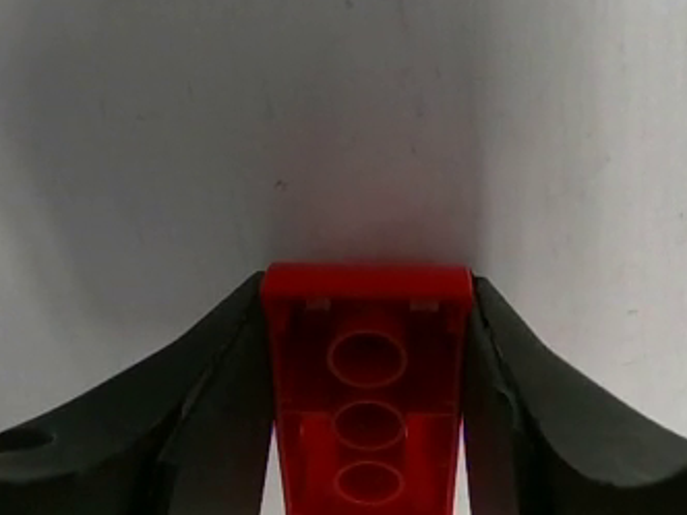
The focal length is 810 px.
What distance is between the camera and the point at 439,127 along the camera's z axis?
131 millimetres

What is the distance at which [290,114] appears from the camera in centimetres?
13.1

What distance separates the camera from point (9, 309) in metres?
0.163

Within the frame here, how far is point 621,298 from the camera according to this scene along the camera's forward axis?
0.502 ft

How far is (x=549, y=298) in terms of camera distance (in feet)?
0.505

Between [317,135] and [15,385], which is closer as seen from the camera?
[317,135]

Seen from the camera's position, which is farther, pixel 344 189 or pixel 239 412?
pixel 344 189

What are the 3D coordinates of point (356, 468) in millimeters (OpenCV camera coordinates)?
(3, 38, 150)

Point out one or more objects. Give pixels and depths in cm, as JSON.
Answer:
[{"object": "red lego", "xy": [365, 406], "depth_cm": 14.3}]

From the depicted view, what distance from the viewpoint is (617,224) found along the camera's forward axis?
142 mm

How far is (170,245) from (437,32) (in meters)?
0.063

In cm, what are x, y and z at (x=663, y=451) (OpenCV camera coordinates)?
(2.9, 1.8, 7.3)

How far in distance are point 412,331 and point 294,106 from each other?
0.041 meters

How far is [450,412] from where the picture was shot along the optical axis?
141mm

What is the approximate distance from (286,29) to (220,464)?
6.3cm

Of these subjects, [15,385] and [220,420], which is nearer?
[220,420]

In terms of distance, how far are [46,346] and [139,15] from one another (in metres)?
0.078

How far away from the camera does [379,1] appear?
11.8 cm
